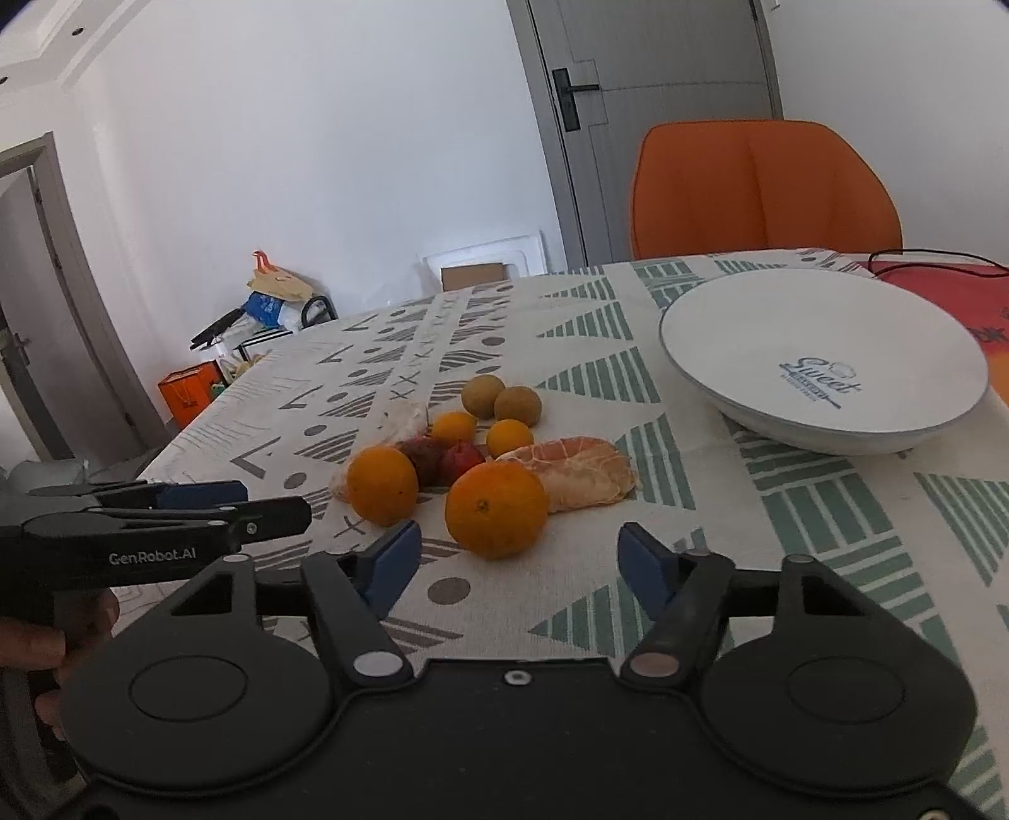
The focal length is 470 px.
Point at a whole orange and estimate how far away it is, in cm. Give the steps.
Location: (495, 508)
Endpoints: (474, 553), (518, 463)
Size in the image = sqrt((518 - 474)^2 + (553 - 463)^2) = 100 px
True size: about 4.1 cm
Depth = focal length * true size / size in the image = 470 * 4.1 / 100 = 19.3 cm
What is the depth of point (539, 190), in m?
1.528
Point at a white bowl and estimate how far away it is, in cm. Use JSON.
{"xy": [818, 360], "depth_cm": 25.3}
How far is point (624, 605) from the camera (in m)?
0.163
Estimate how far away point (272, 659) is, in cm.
5.2
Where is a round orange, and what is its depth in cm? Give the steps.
Location: (509, 434)
Endpoints: (486, 443), (528, 427)
Size in the image = sqrt((528 - 486)^2 + (443 - 427)^2) = 45 px
True size: about 2.3 cm
Depth = focal length * true size / size in the image = 470 * 2.3 / 45 = 24.0 cm
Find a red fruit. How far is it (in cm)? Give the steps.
Location: (464, 451)
Endpoints: (441, 473), (477, 448)
Size in the image = sqrt((477 - 441)^2 + (473 - 448)^2) = 44 px
True size: about 2.2 cm
Depth = focal length * true size / size in the image = 470 * 2.2 / 44 = 23.5 cm
